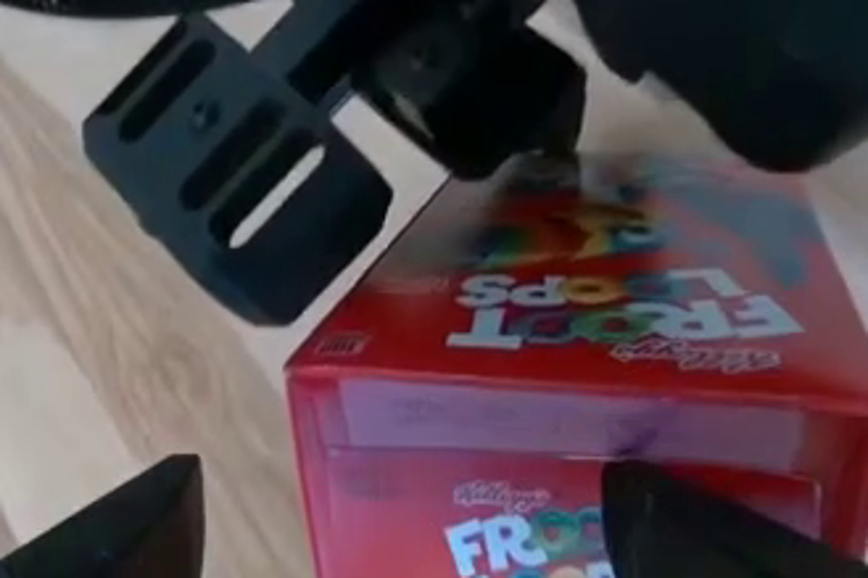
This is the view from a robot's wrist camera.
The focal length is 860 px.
Seen from the wrist camera, the red box at x=473, y=405 is offset from the fingertips by 0.7 cm right.
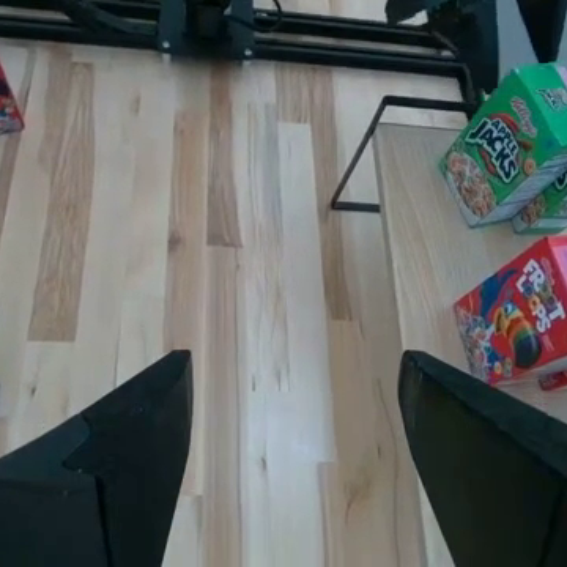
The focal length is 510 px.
Seen from the wrist camera, the red cereal box at x=548, y=317 is offset from the fingertips by 17.6 cm right.
